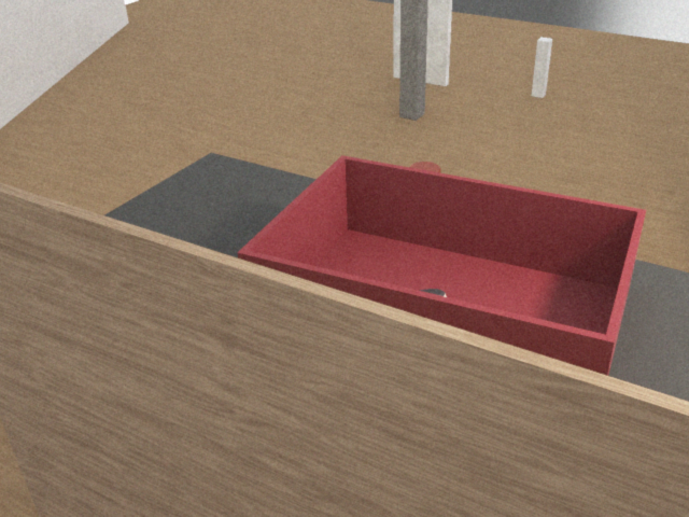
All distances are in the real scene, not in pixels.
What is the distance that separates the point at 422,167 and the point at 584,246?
1.193 feet

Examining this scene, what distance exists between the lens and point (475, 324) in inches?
42.64

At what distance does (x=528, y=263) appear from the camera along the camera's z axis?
144.3cm

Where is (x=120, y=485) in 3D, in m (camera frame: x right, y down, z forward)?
(-0.436, 0.441, 1.462)

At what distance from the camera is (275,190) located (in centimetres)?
176.5

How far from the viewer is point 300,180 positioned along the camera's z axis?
1.803m

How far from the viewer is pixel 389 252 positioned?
59.60 inches

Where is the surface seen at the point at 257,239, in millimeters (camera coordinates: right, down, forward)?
(-145, -32, 1250)

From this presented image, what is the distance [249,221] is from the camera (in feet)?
5.393

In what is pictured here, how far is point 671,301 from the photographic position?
4.428 ft

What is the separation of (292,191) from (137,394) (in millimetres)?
673

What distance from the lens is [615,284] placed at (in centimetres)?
138.5

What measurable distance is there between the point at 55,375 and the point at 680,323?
1.130 meters

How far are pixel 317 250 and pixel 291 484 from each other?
49.0cm

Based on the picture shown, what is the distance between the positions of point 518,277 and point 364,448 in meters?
0.565

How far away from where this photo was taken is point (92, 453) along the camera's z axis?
145.7 cm

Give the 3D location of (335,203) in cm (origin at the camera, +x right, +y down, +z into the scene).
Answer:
(-1.8, -11.3, 150.6)
